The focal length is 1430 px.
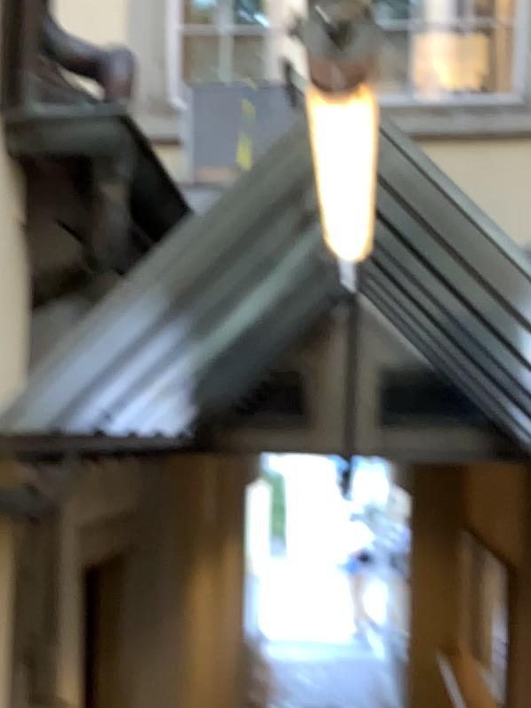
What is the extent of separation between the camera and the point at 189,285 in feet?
12.2

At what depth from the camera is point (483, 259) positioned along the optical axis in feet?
11.2

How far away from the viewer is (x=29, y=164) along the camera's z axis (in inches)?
149

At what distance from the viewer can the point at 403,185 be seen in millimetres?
3511

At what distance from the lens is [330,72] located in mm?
1337
